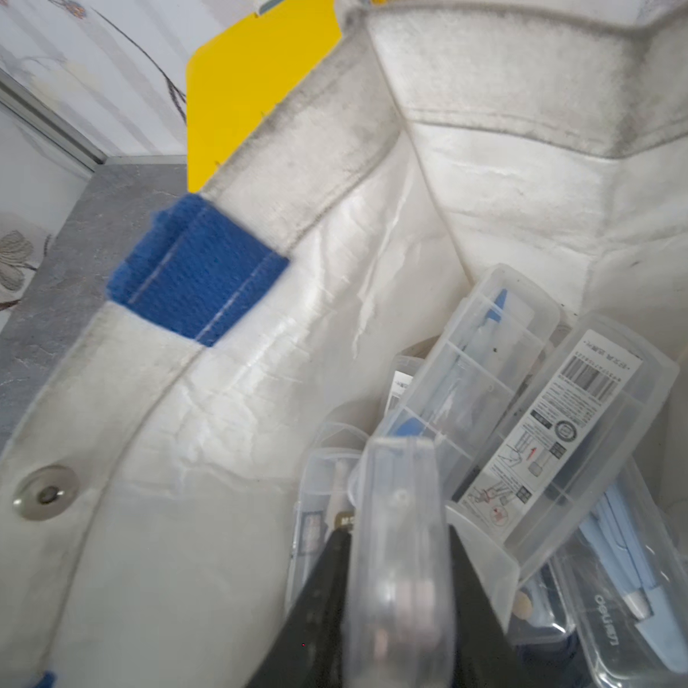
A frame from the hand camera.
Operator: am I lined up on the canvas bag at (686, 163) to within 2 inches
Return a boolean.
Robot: false
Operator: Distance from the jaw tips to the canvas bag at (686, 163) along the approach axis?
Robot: The canvas bag at (686, 163) lies ahead of the gripper tips, along the gripper axis, by 1.7 inches.
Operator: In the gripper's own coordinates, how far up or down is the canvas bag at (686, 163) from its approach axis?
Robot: The gripper's vertical error to the canvas bag at (686, 163), expressed in its own frame, is 3.2 inches up.
